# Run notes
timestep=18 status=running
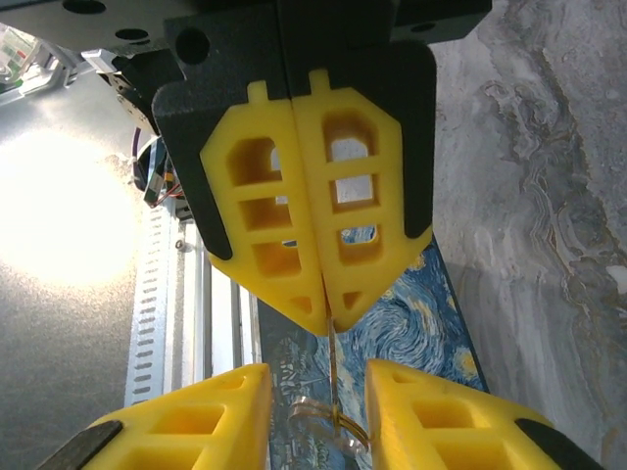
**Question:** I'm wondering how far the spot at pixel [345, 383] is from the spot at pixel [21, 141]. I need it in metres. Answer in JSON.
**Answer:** {"estimate_m": 0.651}

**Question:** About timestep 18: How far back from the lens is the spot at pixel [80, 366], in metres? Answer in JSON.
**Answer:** {"estimate_m": 0.376}

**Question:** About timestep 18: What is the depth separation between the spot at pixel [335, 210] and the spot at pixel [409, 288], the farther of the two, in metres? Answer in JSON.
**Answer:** {"estimate_m": 0.158}

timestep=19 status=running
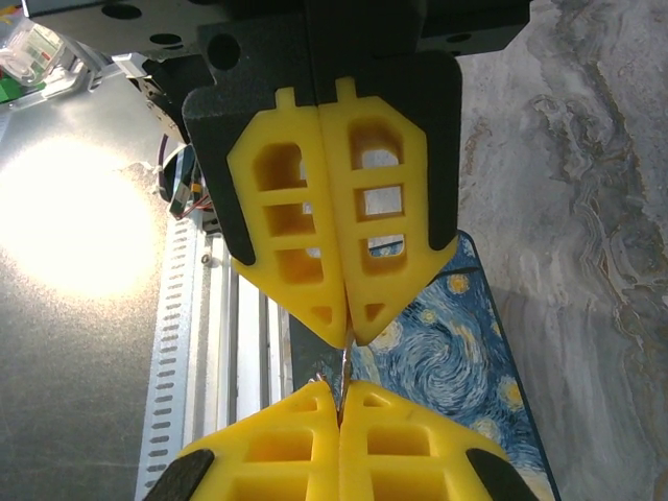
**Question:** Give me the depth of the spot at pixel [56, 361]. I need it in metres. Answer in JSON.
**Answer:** {"estimate_m": 0.409}

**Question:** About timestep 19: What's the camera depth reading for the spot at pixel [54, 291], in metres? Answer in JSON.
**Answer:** {"estimate_m": 0.456}

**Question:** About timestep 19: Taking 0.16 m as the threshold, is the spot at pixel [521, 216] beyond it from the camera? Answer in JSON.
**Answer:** {"estimate": true}

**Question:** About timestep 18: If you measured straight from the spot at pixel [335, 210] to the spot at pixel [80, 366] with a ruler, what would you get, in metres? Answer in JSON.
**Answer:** {"estimate_m": 0.400}

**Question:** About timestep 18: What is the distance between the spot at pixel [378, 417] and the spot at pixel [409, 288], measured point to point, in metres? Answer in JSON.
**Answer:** {"estimate_m": 0.172}

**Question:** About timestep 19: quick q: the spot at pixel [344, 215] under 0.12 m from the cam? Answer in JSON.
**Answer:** {"estimate": true}

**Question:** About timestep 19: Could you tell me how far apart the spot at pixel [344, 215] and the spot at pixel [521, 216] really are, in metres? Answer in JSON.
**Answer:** {"estimate_m": 0.297}

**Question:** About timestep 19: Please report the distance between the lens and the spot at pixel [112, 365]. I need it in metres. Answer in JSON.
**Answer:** {"estimate_m": 0.387}

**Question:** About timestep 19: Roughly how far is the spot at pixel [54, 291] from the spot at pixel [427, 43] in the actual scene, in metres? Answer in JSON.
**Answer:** {"estimate_m": 0.498}

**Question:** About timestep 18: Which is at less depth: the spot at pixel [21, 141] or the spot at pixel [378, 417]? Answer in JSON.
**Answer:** {"estimate": "spot at pixel [378, 417]"}

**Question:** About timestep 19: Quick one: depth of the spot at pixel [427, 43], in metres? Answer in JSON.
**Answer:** {"estimate_m": 0.108}

